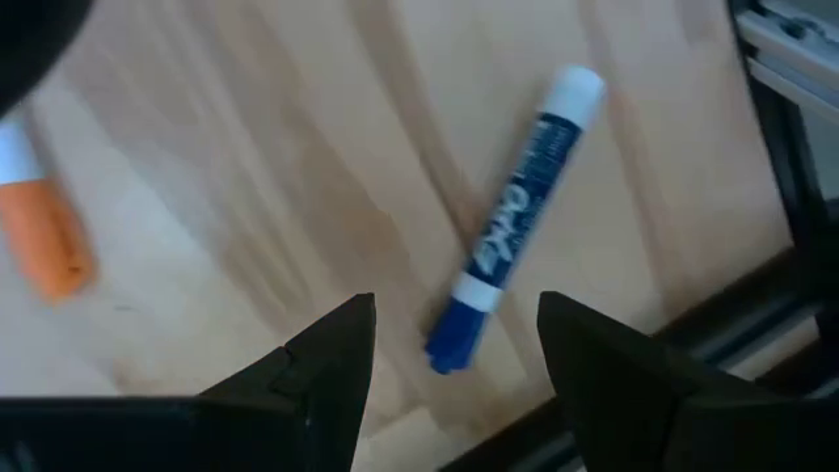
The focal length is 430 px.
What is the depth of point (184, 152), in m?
0.141
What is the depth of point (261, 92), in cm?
14.3
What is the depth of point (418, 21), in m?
0.149
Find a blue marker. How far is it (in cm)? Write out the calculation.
Location: (515, 224)
Edge pixels: (436, 371), (589, 70)
Size in pixels = √((589 - 436)² + (371 - 70)²) = 338 px
Physical size ≈ 12.4 cm
Distance = focal length × physical size / size in pixels = 430 × 12.4 / 338 = 15.8 cm
